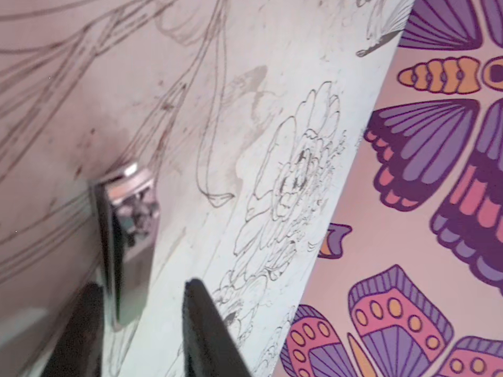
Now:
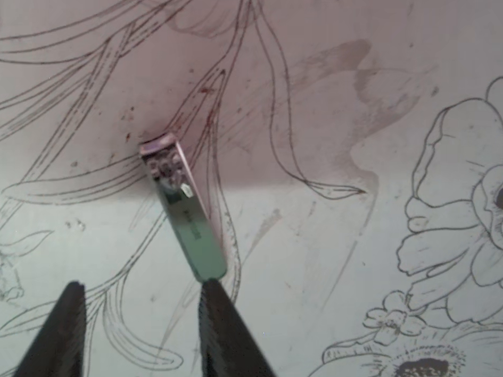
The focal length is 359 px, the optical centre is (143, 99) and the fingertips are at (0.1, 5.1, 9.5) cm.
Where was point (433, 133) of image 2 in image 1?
[272, 143]
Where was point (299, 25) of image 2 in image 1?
[240, 46]
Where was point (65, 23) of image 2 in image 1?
out of view
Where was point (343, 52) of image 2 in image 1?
[254, 75]
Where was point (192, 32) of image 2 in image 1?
[172, 35]
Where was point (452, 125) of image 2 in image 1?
[279, 136]
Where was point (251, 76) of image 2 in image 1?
[201, 93]
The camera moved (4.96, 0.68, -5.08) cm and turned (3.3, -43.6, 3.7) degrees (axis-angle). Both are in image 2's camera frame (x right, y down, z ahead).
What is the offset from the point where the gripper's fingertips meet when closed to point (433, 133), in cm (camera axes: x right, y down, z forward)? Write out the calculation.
Match in image 1: (272, 143)
Lens distortion: small
With the camera's turn undone = (272, 143) rotated by (-3.3, 43.6, -3.7) degrees = (877, 193)
Parallax in x = 877 - 433 = 444 px
Pixels from centre = 877 - 143 = 734 px
Depth = (focal length · move right - pixels from centre · move ahead) / parallax = (359 · 4.96 - 734 · (-5.08)) / 444 = (1780.64 - (-3728.72)) / 444 = 5509.36 / 444 = 12.4 cm
Right of the camera = (x - centre x) · depth / focal length = (433 - 143) · 12.4 / 359 = 10.0 cm
Down from the camera = (y - centre y) · depth / focal length = (133 - 99) · 12.4 / 359 = 1.2 cm
From the fingertips = (right, down, depth) - fingertips = (10.0, 1.2, 12.4) - (0.1, 5.1, 9.5) = (9.9, -3.9, 2.9) cm
Between the fingers? no
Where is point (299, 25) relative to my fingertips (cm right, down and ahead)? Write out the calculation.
Match in image 1: (240, 46)
Lens distortion: small
With the camera's turn undone = (240, 46) rotated by (-3.3, 43.6, -3.7) degrees = (719, 7)
Parallax in x = 719 - 299 = 420 px
Pixels from centre = 719 - 143 = 576 px
Depth = (focal length · move right - pixels from centre · move ahead) / parallax = (359 · 4.96 - 576 · (-5.08)) / 420 = (1780.64 - (-2926.08)) / 420 = 4706.72 / 420 = 11.2 cm
Right of the camera ≈ 4.9 cm
Down from the camera ≈ -2.1 cm
From the fingertips = (right, down, depth) - fingertips = (4.9, -2.1, 11.2) - (0.1, 5.1, 9.5) = (4.8, -7.2, 1.7) cm
Between the fingers? no
